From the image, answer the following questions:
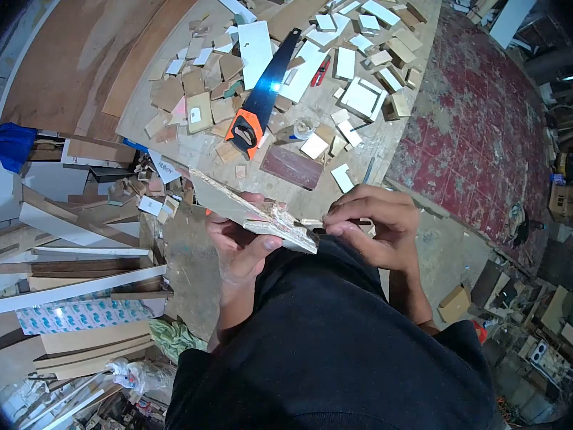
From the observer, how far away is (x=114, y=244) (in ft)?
4.135

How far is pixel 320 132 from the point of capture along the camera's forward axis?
73.6 centimetres

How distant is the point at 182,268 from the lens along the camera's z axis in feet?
5.235

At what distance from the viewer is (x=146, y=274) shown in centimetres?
140.8

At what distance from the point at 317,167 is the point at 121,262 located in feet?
5.196

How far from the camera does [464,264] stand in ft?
4.953

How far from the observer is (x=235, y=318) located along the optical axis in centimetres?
32.2

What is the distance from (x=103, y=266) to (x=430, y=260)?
249.3 centimetres

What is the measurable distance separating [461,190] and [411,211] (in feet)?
5.545

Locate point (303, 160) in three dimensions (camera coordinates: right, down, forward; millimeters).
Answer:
(57, -185, 733)

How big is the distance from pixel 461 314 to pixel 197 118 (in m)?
2.645

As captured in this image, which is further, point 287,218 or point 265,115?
point 265,115

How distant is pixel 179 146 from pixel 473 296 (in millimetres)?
2672

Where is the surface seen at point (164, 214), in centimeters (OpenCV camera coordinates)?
(-94.4, -1.0, 152.3)

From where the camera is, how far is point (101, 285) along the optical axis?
1.047 meters

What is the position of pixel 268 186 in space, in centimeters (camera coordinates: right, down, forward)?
(-6.2, -10.1, 76.5)

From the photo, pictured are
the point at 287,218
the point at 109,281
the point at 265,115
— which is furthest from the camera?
the point at 109,281

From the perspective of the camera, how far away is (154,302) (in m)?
1.540

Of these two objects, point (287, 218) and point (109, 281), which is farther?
point (109, 281)

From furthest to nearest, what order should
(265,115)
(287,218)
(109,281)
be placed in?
(109,281)
(265,115)
(287,218)

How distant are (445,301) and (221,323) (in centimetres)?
210.0

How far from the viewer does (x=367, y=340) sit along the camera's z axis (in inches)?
9.07
